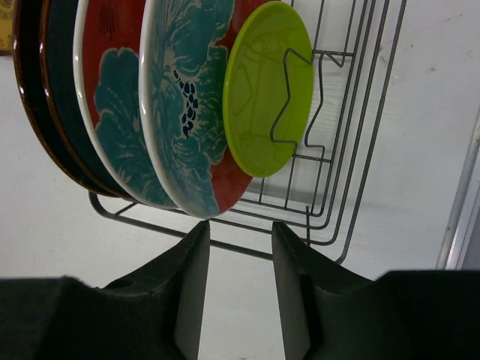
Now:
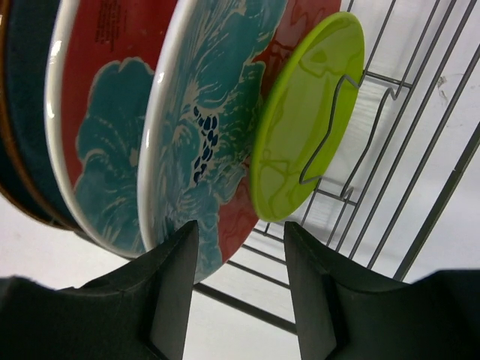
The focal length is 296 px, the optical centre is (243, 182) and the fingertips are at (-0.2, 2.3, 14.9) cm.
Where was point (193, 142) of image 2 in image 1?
[177, 99]
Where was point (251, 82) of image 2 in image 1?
[218, 62]
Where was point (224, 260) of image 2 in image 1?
[222, 211]
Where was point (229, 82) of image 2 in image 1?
[198, 58]
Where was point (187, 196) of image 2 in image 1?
[180, 144]
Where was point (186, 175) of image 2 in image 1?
[176, 125]
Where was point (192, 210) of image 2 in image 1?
[186, 157]
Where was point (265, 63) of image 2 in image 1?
[227, 48]
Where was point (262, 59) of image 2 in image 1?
[223, 44]
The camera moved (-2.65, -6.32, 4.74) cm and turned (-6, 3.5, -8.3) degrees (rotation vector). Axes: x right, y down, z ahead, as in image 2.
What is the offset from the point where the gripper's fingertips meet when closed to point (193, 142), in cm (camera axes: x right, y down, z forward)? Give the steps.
In image 1: (177, 99)
Lens distortion: small
Without the rotation = (177, 99) rotated by (6, -3.5, 8.3) degrees = (171, 52)
Disparity in y = 52 - 142 = -90 px
Pixels from centre = 52 - 182 = -130 px
Depth = (focal length * move down - pixels from centre * move ahead) / disparity = (296 * (-6.32) - (-130) * 4.74) / (-90) = (-1870.72 - (-616.2)) / (-90) = -1254.52 / (-90) = 13.9 cm
Right of the camera = (x - centre x) * depth / focal length = (193 - 243) * 13.9 / 296 = -2.3 cm
Down from the camera = (y - centre y) * depth / focal length = (142 - 182) * 13.9 / 296 = -1.9 cm
Offset = (right, down, depth) - fingertips = (-2.3, -1.9, 13.9) - (-0.2, 2.3, 14.9) = (-2.1, -4.2, -1.0) cm
Is that point where the fingertips would close? no
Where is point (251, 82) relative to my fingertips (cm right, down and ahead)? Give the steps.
In image 1: (218, 62)
Lens distortion: small
Without the rotation = (218, 62) rotated by (6, -3.5, 8.3) degrees = (219, 20)
Disparity in y = 20 - 82 = -62 px
Pixels from centre = 20 - 182 = -162 px
Depth = (focal length * move down - pixels from centre * move ahead) / disparity = (296 * (-6.32) - (-162) * 4.74) / (-62) = (-1870.72 - (-767.88)) / (-62) = -1102.84 / (-62) = 17.8 cm
Right of the camera = (x - centre x) * depth / focal length = (251 - 243) * 17.8 / 296 = 0.5 cm
Down from the camera = (y - centre y) * depth / focal length = (82 - 182) * 17.8 / 296 = -6.0 cm
Offset = (right, down, depth) - fingertips = (0.5, -6.0, 17.8) - (-0.2, 2.3, 14.9) = (0.7, -8.3, 2.9) cm
Is that point where the fingertips would close? no
